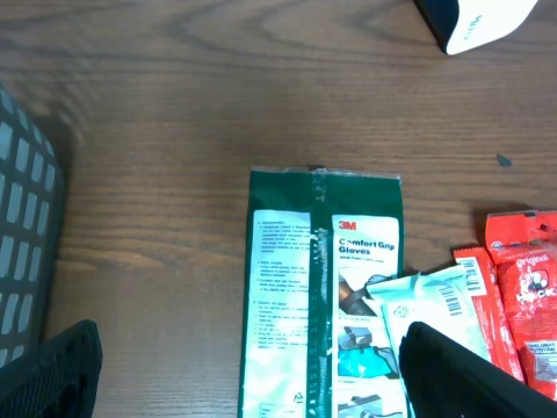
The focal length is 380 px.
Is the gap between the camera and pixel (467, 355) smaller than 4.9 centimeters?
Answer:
no
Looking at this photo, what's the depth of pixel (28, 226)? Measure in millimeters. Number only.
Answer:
260
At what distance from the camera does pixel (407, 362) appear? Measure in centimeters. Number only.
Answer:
9
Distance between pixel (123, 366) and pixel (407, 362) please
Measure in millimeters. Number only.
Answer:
282
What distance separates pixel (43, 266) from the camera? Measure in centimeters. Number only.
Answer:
29
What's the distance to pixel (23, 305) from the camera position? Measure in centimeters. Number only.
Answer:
26
